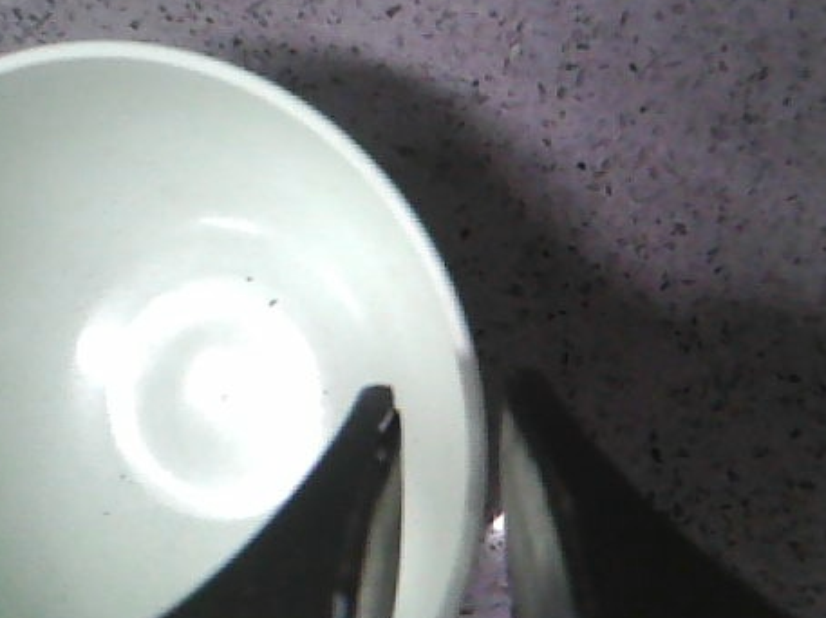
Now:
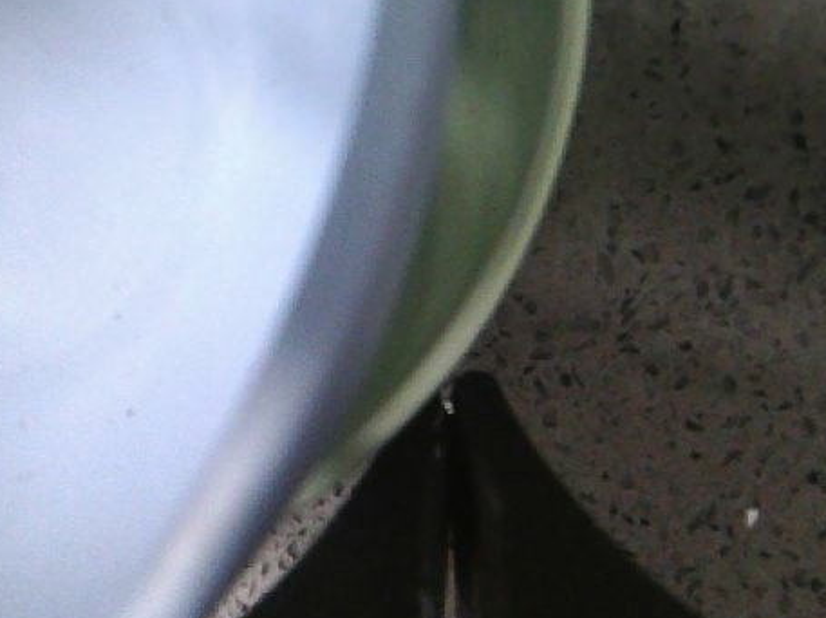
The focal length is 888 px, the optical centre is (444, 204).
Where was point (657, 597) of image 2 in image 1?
on the gripper
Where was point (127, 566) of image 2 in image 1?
out of view
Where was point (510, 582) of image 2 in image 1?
on the gripper
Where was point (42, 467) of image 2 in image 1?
out of view
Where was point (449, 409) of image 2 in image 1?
on the gripper
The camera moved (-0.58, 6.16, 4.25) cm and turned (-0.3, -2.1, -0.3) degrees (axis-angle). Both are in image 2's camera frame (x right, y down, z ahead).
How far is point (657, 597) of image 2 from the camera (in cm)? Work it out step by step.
Same point in image 1: it moves with the camera, so can't triangulate
Depth: about 6.7 cm
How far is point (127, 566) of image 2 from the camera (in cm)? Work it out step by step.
Same point in image 1: out of view, so can't triangulate
Depth: about 12.6 cm
